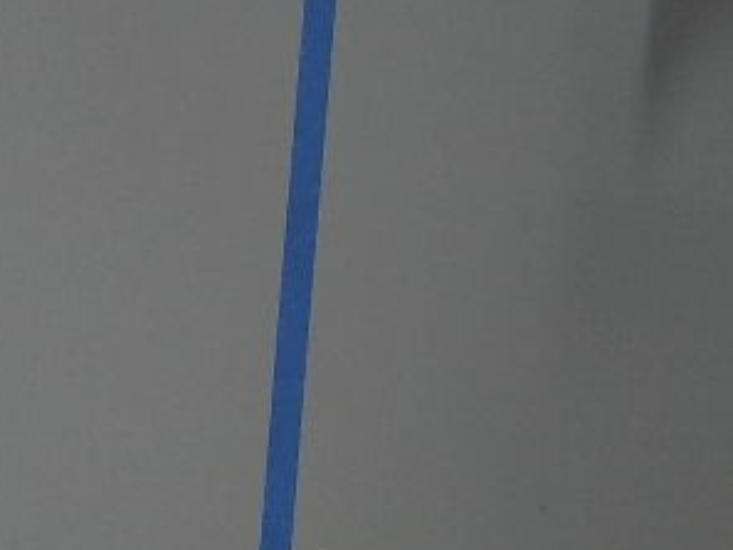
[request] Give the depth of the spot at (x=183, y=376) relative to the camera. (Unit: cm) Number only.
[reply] 35.2
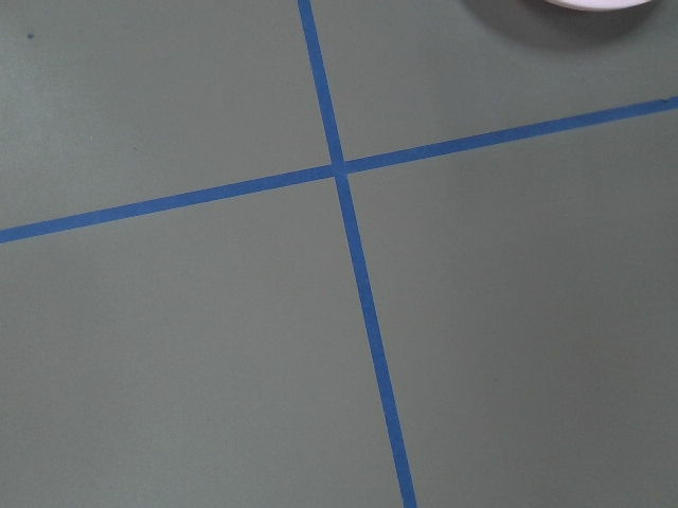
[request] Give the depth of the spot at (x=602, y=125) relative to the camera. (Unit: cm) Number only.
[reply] 39.2
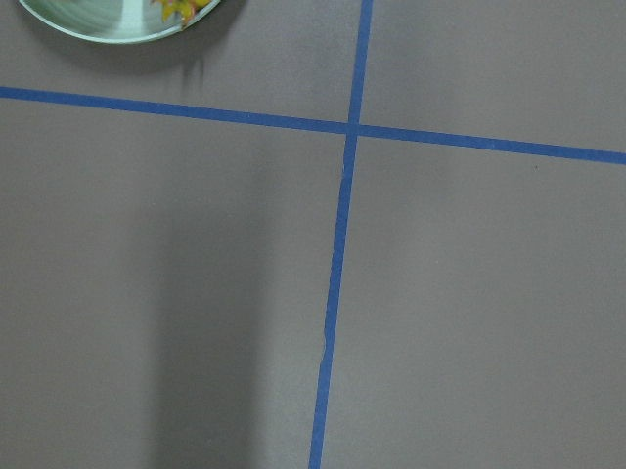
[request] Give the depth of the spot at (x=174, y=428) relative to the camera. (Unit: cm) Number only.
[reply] 39.6
